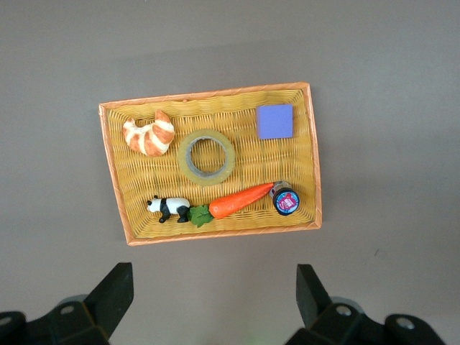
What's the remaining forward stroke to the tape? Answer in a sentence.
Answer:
The forward distance from the fingertips along the gripper's axis to the tape is 0.387 m.
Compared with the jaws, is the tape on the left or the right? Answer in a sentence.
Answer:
To center on the tape, the arm must translate left.
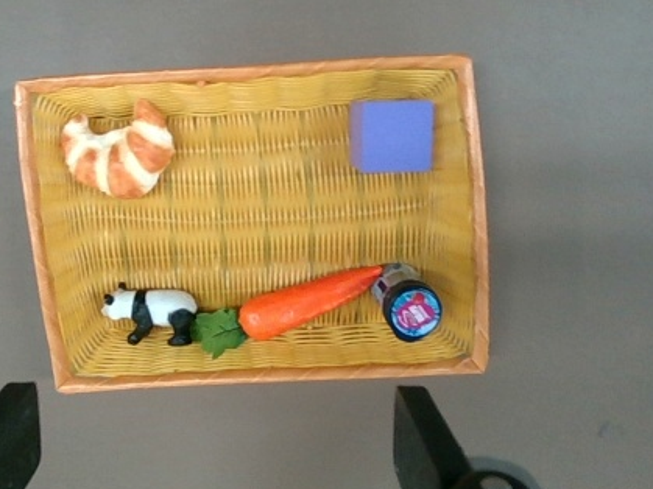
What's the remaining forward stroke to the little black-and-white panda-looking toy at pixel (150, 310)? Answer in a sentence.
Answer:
The forward distance from the fingertips along the gripper's axis to the little black-and-white panda-looking toy at pixel (150, 310) is 0.399 m.
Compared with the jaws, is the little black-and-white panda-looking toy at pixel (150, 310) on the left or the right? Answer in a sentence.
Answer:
To center on the little black-and-white panda-looking toy at pixel (150, 310), the arm must translate left.
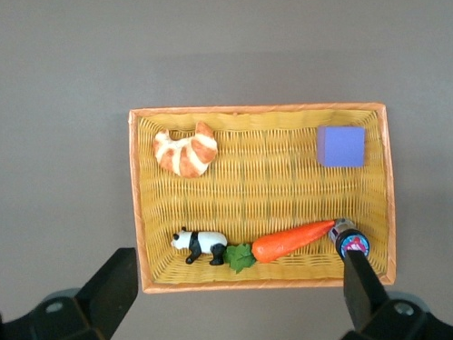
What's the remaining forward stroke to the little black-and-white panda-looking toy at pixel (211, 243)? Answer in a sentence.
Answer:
The forward distance from the fingertips along the gripper's axis to the little black-and-white panda-looking toy at pixel (211, 243) is 0.391 m.
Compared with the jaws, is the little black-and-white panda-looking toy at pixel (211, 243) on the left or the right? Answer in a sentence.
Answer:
To center on the little black-and-white panda-looking toy at pixel (211, 243), the arm must translate left.
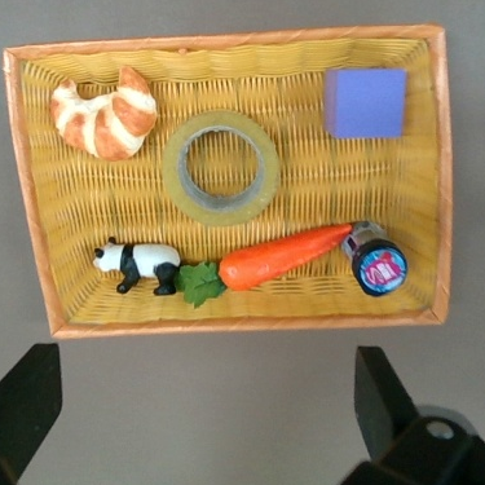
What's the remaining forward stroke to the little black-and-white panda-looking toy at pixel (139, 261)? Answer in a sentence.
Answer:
The forward distance from the fingertips along the gripper's axis to the little black-and-white panda-looking toy at pixel (139, 261) is 0.346 m.
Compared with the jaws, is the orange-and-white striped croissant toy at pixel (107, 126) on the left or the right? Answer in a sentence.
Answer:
To center on the orange-and-white striped croissant toy at pixel (107, 126), the arm must translate left.
